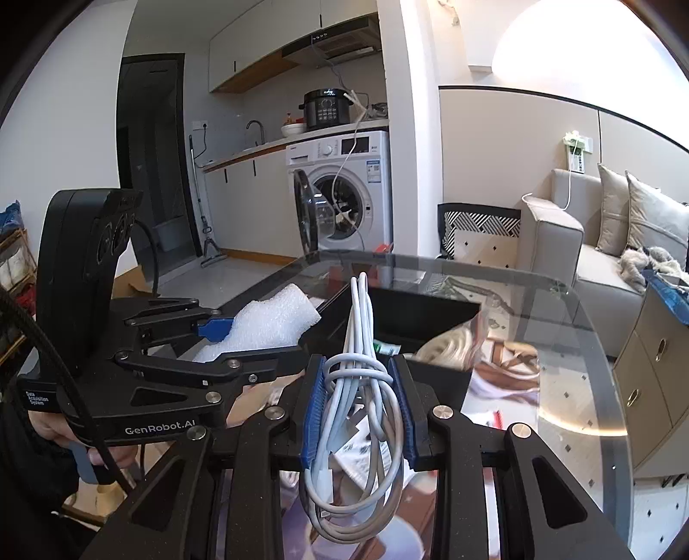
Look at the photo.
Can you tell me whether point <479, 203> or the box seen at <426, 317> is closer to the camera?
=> box seen at <426, 317>
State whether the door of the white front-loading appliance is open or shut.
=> Open
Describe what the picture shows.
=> Two black grippers hold a bundled pale cable and a piece of white foam over a cluttered glass table, with a washing machine, kitchen counter and grey sofa behind.
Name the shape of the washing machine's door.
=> Round
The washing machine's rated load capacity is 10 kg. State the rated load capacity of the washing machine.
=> 10 kg
